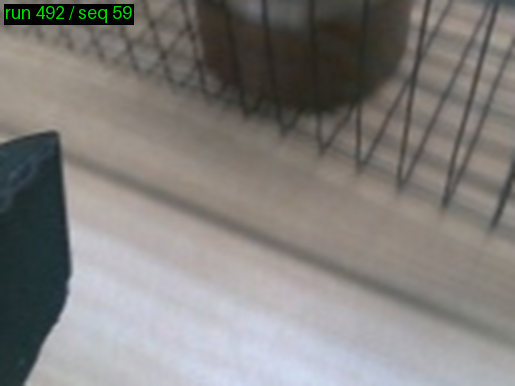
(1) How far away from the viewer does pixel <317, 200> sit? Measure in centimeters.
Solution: 19.4 centimetres.
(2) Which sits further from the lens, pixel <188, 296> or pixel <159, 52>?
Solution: Pixel <159, 52>.
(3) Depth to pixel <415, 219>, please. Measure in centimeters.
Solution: 18.7 centimetres.
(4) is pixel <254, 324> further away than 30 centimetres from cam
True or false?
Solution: False.
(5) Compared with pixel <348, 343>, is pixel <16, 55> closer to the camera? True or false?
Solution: False.
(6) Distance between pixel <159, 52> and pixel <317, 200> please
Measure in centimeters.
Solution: 8.3 centimetres.
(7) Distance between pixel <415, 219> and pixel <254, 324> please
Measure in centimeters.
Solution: 5.2 centimetres.
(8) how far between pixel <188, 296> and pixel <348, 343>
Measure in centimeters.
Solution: 4.3 centimetres.
